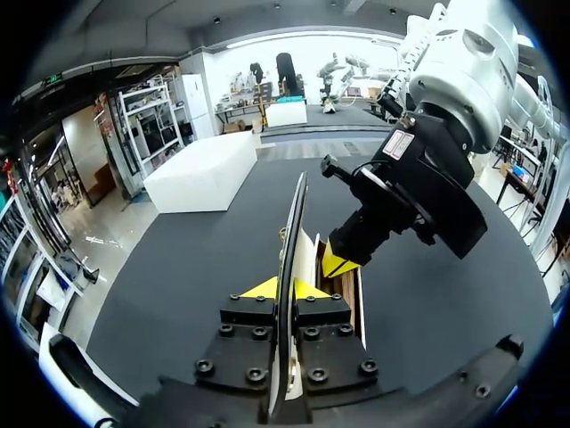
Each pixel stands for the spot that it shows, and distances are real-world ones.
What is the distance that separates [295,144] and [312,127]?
38.9cm

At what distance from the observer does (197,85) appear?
12.438 ft

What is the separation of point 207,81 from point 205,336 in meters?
5.83

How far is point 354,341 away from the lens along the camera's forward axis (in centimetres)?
6.2

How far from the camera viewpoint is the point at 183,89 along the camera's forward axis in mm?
3346

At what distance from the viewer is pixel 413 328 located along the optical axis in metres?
0.22

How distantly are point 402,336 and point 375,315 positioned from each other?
0.07m

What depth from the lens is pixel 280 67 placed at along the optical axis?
3.45 meters

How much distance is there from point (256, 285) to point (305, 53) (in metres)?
5.57

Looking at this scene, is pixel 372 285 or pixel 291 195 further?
pixel 291 195

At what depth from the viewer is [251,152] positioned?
2.528ft

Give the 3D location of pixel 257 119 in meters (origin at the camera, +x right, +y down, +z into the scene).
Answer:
(-0.732, -2.566, 4.686)

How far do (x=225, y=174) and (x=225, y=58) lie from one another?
5819mm

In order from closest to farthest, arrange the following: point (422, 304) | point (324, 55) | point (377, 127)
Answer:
point (422, 304)
point (377, 127)
point (324, 55)

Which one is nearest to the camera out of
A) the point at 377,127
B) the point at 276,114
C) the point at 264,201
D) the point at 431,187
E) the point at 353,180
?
the point at 431,187

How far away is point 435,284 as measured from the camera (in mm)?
263

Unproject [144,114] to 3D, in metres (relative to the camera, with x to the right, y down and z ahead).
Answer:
(-2.634, -1.850, 2.456)

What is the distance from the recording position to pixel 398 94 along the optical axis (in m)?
0.10

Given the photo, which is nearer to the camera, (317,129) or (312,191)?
(312,191)

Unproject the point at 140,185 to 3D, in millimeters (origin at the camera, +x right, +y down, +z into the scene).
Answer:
(-2743, -529, 2790)

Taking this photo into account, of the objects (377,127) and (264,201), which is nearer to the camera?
(264,201)

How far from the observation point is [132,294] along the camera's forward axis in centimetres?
32.8

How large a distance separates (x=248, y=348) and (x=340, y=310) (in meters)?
0.04
